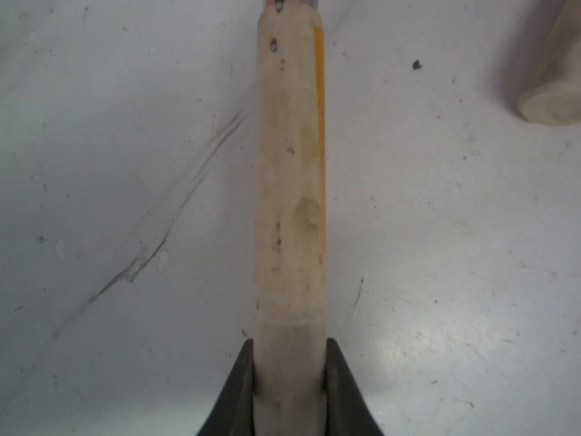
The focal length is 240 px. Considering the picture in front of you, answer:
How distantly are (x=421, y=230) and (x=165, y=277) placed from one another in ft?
0.396

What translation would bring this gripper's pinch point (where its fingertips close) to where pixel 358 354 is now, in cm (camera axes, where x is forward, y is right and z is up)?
(1.4, 2.9, -0.8)

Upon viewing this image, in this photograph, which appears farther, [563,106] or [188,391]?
[188,391]

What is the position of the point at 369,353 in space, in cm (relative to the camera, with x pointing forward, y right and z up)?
(10.9, 3.5, -5.6)

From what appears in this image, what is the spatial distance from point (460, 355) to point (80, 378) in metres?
0.181

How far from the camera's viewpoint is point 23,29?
0.425ft

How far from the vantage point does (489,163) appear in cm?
10.3

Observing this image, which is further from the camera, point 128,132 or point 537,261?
point 128,132

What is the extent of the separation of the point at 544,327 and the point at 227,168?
0.495 feet

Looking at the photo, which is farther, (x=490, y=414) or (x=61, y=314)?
(x=61, y=314)

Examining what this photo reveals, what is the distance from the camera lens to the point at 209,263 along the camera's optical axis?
4.63 inches

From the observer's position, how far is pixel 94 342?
0.125 meters

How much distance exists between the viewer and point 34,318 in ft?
0.421

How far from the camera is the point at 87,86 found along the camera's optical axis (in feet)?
0.411

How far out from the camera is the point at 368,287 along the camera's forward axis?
0.109 metres

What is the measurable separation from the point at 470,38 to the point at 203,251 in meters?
0.149

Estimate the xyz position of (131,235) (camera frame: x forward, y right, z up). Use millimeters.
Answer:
(122, -79, -8)

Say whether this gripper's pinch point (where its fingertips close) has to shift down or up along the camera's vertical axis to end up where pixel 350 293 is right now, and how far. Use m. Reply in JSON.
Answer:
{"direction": "up", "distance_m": 0.018}

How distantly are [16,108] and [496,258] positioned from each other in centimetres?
24.3

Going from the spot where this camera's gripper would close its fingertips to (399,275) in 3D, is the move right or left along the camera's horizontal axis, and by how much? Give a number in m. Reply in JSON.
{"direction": "right", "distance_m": 0.046}

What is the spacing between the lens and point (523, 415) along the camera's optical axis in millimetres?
102

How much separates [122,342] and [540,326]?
18.9 centimetres

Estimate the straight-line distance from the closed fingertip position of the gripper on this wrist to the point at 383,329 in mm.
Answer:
42

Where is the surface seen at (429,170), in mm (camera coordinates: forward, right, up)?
(106, 61, 19)

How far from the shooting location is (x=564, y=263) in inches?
3.94
